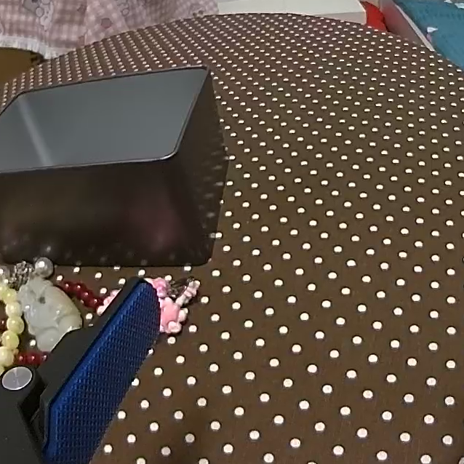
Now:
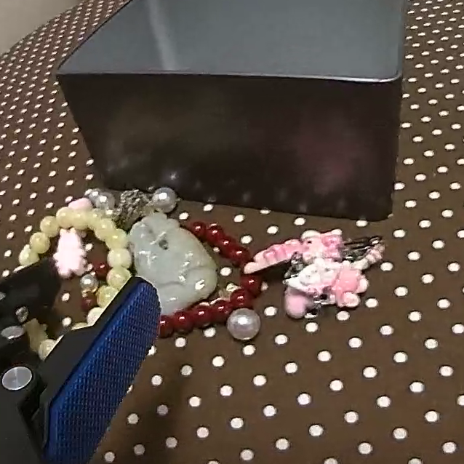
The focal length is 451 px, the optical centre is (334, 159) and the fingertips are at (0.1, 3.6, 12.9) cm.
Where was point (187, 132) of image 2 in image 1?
[56, 213]
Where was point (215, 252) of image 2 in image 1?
[80, 303]
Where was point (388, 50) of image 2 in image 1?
[171, 135]
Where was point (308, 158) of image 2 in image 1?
[144, 224]
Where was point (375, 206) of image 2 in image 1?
[193, 256]
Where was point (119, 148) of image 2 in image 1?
[11, 232]
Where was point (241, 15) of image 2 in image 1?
[92, 113]
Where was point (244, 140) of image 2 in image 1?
[99, 215]
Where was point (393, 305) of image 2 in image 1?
[208, 329]
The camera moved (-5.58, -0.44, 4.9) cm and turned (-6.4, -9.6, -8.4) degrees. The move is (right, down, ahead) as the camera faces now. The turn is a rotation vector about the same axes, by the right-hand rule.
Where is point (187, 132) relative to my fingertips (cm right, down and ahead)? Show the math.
In image 1: (56, 213)
Lens distortion: too large to triangulate
Depth by eye ≈ 17.2 cm
Right of the camera ≈ -5.9 cm
Down from the camera ≈ -1.1 cm
From the fingertips = (right, down, depth) - fingertips = (-5.9, -1.1, 17.2) - (0.1, 3.6, 12.9) = (-6.0, -4.7, 4.3) cm
Is that point where the fingertips would close? no
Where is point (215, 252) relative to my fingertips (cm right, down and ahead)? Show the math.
In image 1: (80, 303)
Lens distortion: too large to triangulate
Depth by eye ≈ 18.0 cm
Right of the camera ≈ -4.9 cm
Down from the camera ≈ 3.9 cm
From the fingertips = (right, down, depth) - fingertips = (-4.9, 3.9, 18.0) - (0.1, 3.6, 12.9) = (-5.0, 0.3, 5.1) cm
Is that point where the fingertips would close? no
